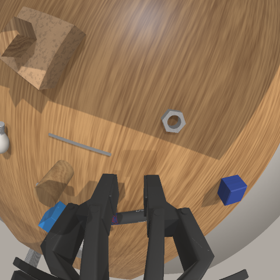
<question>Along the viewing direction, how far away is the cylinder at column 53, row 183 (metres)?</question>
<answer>0.11</answer>
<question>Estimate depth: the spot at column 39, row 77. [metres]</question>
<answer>0.09</answer>
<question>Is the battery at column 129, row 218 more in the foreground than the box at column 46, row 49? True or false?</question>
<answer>False</answer>
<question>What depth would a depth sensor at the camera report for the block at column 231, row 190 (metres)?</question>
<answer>0.13</answer>
